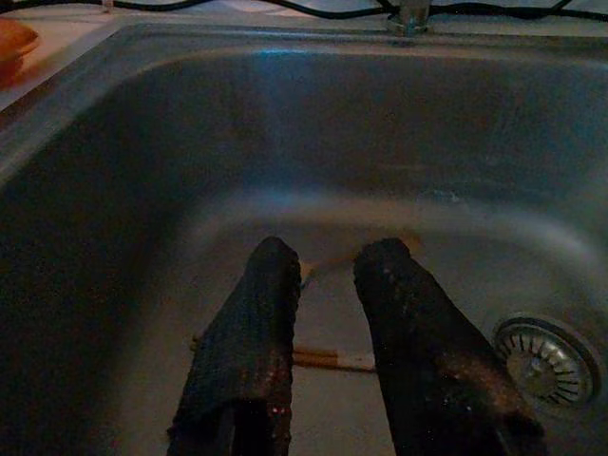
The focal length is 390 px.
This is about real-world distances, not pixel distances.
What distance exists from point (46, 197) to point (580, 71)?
40.1 centimetres

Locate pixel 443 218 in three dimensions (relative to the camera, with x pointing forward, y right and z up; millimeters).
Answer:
(404, 150, 7)

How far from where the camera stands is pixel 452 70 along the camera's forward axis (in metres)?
0.326

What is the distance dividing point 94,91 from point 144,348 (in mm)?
190

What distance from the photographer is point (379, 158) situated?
379 mm

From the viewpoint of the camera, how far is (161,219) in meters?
0.325

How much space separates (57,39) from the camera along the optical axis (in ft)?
1.004

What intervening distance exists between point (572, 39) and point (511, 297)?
9.39 inches

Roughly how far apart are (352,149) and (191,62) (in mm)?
165

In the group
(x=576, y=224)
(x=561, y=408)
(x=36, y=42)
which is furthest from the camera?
(x=576, y=224)

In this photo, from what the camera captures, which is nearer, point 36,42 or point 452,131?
point 36,42

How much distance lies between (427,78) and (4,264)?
327 mm

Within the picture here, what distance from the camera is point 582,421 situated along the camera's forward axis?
300 millimetres

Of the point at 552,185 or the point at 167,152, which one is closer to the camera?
the point at 167,152

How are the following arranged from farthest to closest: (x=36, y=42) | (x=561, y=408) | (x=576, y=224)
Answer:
(x=576, y=224)
(x=561, y=408)
(x=36, y=42)

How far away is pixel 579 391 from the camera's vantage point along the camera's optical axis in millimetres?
313

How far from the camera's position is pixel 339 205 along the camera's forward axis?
1.320 ft

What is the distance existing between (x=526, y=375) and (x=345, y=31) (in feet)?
1.112

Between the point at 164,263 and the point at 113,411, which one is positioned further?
the point at 164,263

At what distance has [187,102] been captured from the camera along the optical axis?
310 mm

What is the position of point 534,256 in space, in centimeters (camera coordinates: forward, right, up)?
(38.3, 23.5, -3.3)

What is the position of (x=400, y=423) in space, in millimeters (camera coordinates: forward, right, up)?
(68, 17, -36)

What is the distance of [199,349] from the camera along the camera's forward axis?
0.216 feet
